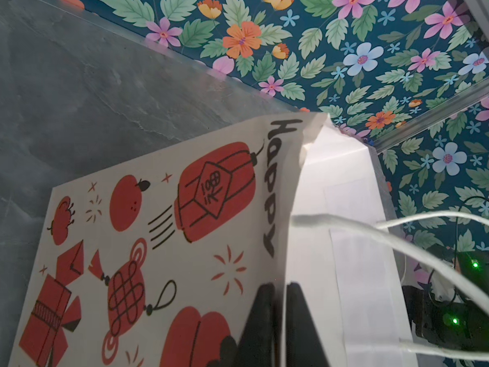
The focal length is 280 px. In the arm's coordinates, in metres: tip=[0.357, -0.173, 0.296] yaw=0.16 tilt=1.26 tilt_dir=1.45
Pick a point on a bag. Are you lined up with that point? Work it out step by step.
Bag: at (172, 224)
Spot straight below the gripper: (235, 316)
Error right in the picture ≈ -0.021 m
Error up in the picture ≈ 0.043 m
Picture right, in the arm's axes = (cos(yaw), sin(yaw)) = (cos(0.16), sin(0.16)) = (0.987, 0.159)
Picture up, in the arm's axes = (-sin(yaw), cos(yaw)) = (-0.159, 0.987)
Move = error right · picture right + error up · picture up = -0.021 · (0.987, 0.159) + 0.043 · (-0.159, 0.987) = (-0.028, 0.039) m
Goal = tip + move = (0.357, -0.173) + (-0.028, 0.039) = (0.329, -0.134) m
Length of the move = √((-0.028)² + 0.039²) = 0.048 m
Lined up (within 0.02 m)? 0.048 ≥ 0.02, so no
